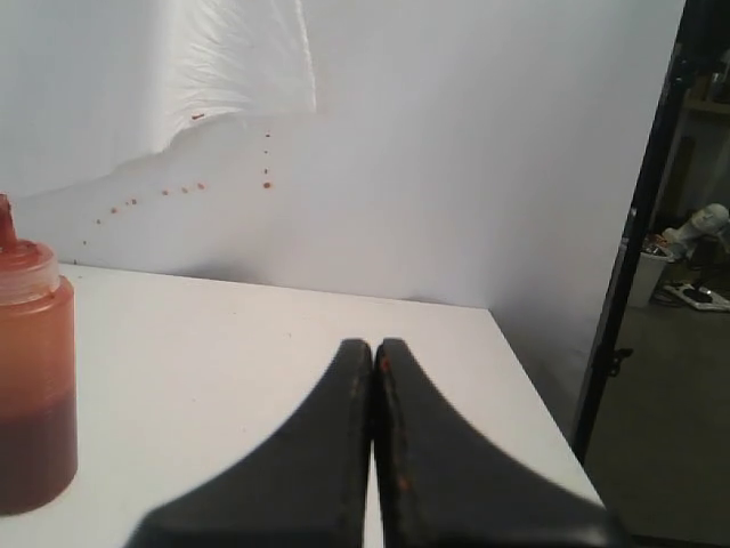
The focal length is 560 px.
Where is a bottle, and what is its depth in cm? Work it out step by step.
Pixel: (33, 378)
Opposite edges: (38, 243), (38, 507)
Size in pixels = 507 - 243 = 264 px
Real size ≈ 18.2 cm
Distance from the camera = focal length × real size / size in pixels = 560 × 18.2 / 264 = 38.6 cm
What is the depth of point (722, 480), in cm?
192.9
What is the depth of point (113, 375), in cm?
54.0
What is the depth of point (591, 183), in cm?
77.5
